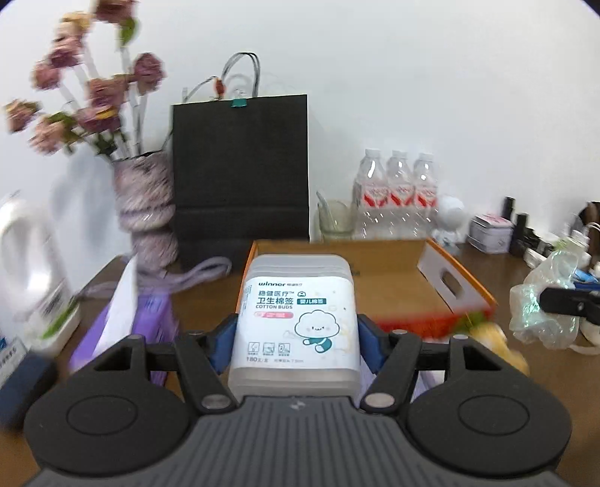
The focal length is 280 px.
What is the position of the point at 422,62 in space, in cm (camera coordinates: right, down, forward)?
(27.8, -42.5, 47.9)

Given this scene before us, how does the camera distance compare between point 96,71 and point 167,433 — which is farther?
point 96,71

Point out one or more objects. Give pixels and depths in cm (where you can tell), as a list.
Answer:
- black paper bag [240,165]: 46.7 cm
- glass cup [336,219]
- orange cardboard box [456,289]: 38.8 cm
- wrapper [527,307]
- white jug [26,259]

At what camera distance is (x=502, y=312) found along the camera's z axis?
14.91 inches

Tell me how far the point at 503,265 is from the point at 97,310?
0.855 m

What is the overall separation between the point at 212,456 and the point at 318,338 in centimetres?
7.5

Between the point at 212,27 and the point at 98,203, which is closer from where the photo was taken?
the point at 212,27

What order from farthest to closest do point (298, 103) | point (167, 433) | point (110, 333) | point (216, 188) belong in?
point (216, 188) > point (298, 103) > point (110, 333) > point (167, 433)

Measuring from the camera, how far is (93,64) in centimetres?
42.8

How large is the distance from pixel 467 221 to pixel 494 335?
475 millimetres

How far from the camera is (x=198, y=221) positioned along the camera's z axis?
494 millimetres

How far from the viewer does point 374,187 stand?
0.552m

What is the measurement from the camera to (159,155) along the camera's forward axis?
469 millimetres

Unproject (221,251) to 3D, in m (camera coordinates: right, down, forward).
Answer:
(-0.146, 0.001, 0.516)

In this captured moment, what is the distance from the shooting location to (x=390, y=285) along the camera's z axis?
478 mm

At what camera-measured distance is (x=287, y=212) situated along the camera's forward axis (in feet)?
1.639

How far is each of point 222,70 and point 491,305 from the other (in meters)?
0.633

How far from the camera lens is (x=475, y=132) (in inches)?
21.43
